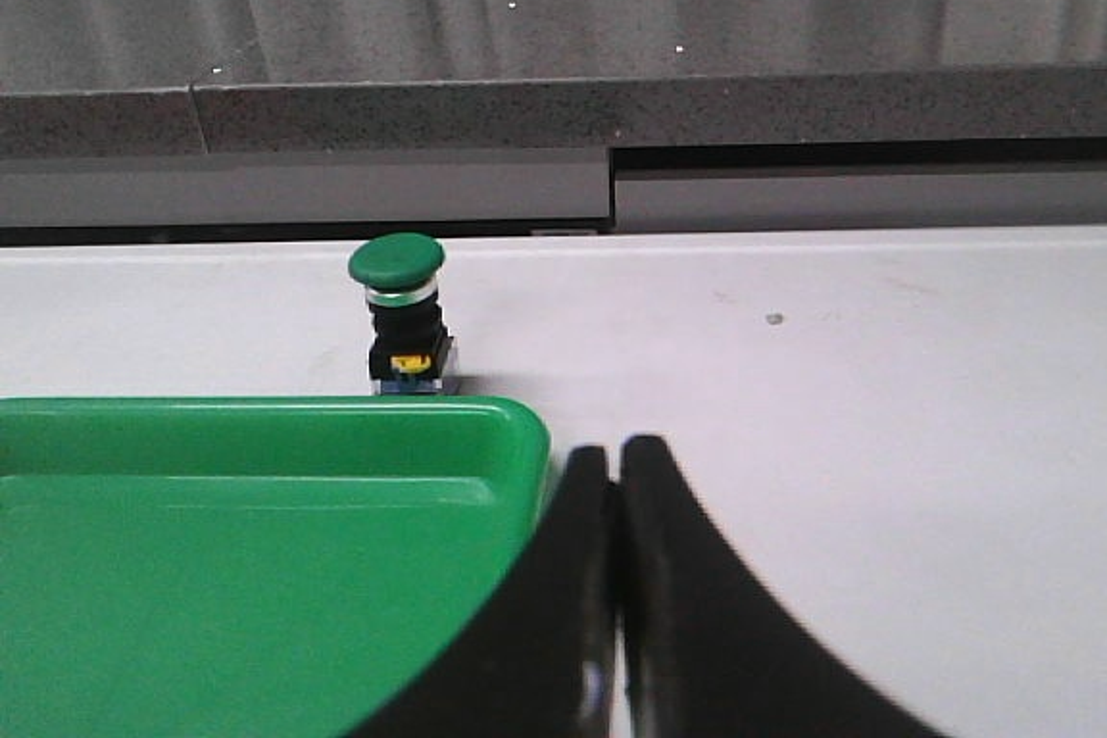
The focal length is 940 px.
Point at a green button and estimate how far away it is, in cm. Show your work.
Position in the image: (394, 262)
Opposite edges: (350, 262), (442, 262)
Size in the image = 442 - 350 = 92 px
Physical size: about 3.6 cm
Distance = focal length * physical size / size in the image = 940 * 3.6 / 92 = 36.8 cm
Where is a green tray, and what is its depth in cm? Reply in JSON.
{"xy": [227, 565], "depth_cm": 34.0}
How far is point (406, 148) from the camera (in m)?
0.524
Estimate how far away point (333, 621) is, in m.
0.316
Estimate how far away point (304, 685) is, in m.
0.295
